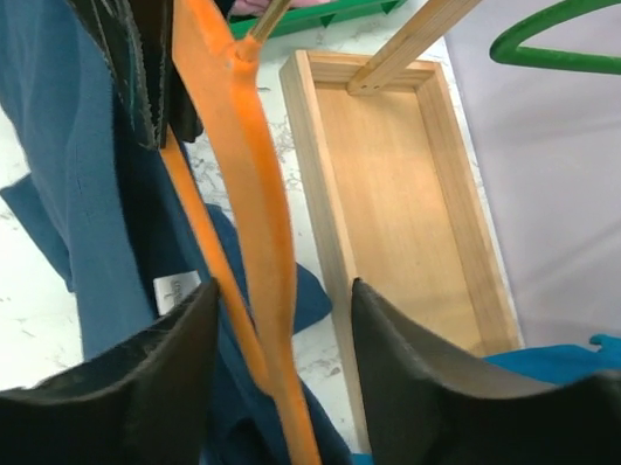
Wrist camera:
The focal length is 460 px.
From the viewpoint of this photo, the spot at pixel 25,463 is 4cm away.
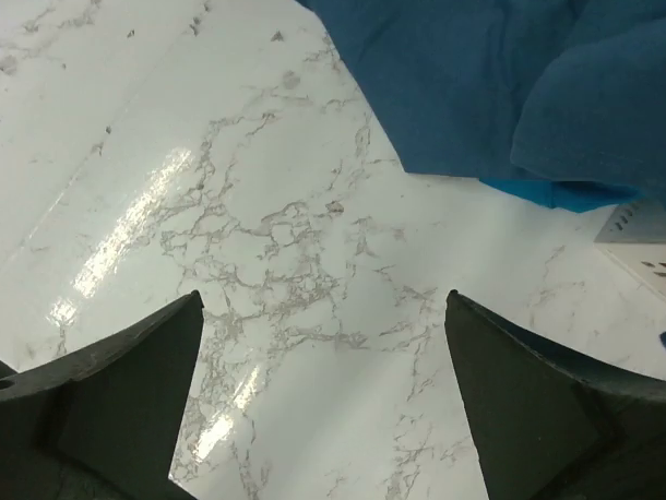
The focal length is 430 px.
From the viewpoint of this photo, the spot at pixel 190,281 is 30cm away.
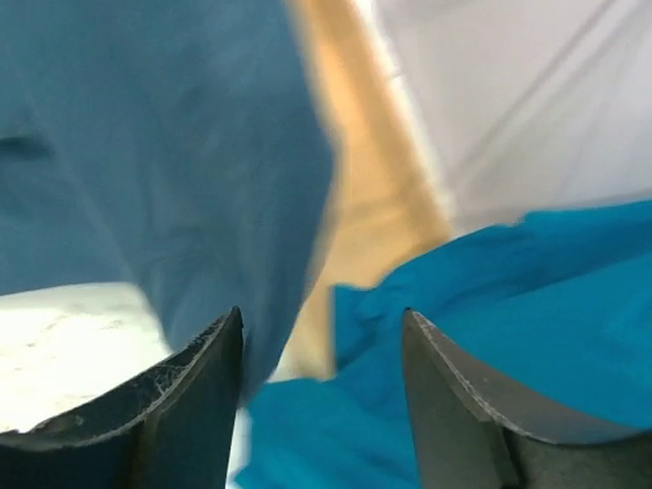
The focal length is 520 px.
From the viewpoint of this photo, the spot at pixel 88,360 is 45cm away.
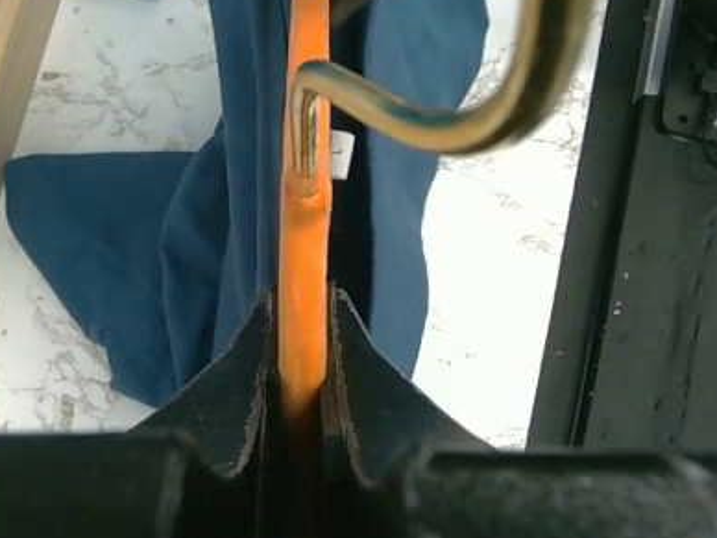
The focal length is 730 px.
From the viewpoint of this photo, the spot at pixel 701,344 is 50cm away.
